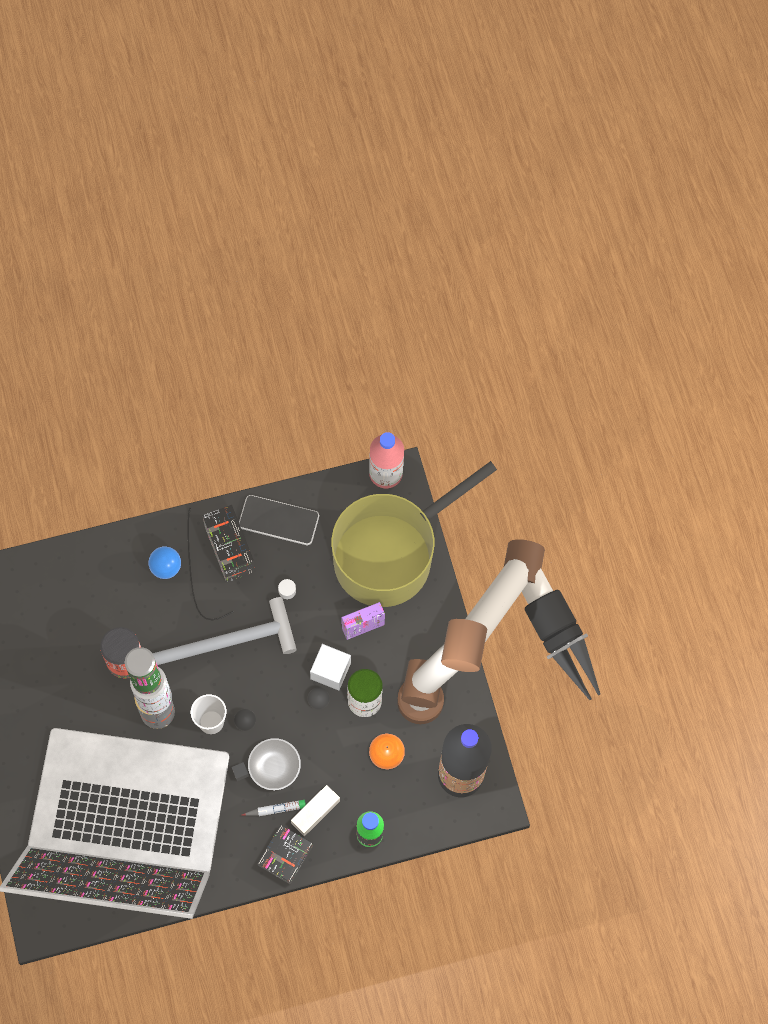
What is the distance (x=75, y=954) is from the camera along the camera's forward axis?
4478 millimetres

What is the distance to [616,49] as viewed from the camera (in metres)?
5.304

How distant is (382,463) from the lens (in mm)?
3869

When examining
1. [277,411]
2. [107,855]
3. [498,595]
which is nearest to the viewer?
[498,595]

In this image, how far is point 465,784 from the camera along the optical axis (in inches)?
144.37

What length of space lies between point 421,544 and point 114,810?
2.616ft

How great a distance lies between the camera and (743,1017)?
4454mm

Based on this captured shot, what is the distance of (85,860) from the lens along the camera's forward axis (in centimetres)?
368.7

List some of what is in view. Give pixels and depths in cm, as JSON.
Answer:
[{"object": "box", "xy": [285, 854], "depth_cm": 370.9}, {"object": "can", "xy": [365, 692], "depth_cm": 372.1}]

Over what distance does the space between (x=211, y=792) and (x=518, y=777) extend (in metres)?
1.084

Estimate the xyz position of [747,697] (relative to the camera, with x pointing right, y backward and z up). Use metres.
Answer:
(0.866, -4.705, -0.442)

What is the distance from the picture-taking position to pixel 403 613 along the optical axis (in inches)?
153.62

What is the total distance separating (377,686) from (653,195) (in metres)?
1.975

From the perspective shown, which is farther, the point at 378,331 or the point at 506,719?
the point at 378,331

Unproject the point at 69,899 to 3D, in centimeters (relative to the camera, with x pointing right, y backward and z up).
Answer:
(-55.9, -351.0, -68.9)

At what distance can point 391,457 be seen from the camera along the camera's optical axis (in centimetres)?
385.9

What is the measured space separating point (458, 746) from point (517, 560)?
352mm

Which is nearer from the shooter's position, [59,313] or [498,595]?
[498,595]
